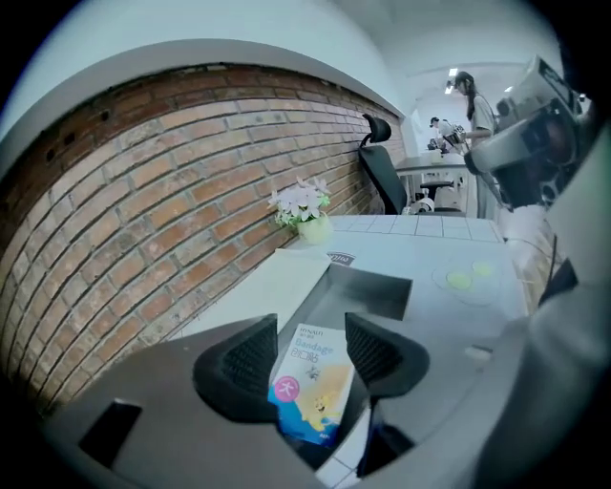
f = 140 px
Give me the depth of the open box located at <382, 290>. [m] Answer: Close to 0.200 m.
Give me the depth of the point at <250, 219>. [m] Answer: Close to 0.430 m.
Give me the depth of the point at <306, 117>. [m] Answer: Close to 0.522 m.
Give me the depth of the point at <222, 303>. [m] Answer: Close to 0.232 m.
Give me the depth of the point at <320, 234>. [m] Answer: Close to 0.446 m.
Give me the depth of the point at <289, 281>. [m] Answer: Close to 0.230 m.
